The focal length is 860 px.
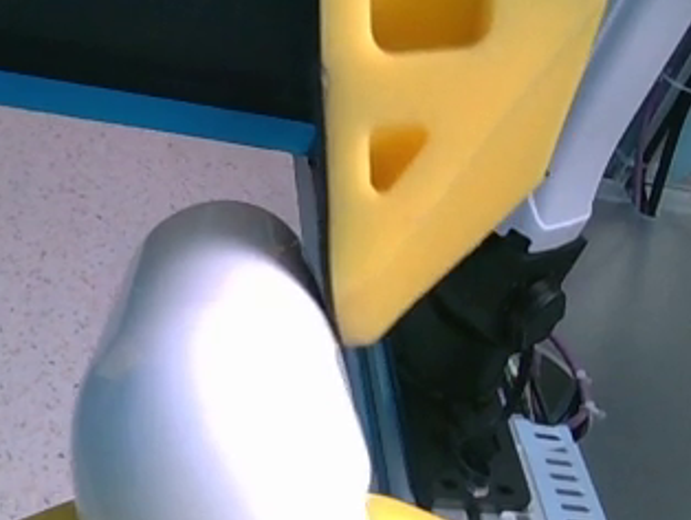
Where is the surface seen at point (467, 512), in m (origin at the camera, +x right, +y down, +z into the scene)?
(0.069, 0.146, 0.515)

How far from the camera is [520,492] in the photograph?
529mm

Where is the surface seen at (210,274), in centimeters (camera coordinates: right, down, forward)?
(-1.2, 0.1, 7.2)

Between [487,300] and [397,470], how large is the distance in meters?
0.12

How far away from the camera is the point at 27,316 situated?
20.61 inches

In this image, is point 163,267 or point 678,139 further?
point 678,139

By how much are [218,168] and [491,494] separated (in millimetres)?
338

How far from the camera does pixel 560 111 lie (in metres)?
0.09

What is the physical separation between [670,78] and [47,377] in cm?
57.1

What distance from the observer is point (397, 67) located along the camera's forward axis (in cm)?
7.6

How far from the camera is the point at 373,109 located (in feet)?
0.25

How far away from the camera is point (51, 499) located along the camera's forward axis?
436 millimetres

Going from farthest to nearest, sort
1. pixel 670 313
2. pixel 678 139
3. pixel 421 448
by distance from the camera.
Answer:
pixel 678 139 → pixel 670 313 → pixel 421 448

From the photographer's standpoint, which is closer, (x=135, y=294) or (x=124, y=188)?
(x=135, y=294)

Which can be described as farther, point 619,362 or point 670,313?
point 670,313

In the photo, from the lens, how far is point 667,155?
2.688ft

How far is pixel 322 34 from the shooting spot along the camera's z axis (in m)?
0.08

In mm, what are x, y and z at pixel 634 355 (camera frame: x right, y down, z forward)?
(211, 70, 672)

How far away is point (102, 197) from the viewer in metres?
0.63

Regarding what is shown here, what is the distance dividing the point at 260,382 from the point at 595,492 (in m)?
0.53

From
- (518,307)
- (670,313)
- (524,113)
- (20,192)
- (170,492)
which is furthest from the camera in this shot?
(670,313)

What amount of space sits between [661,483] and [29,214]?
0.46 metres
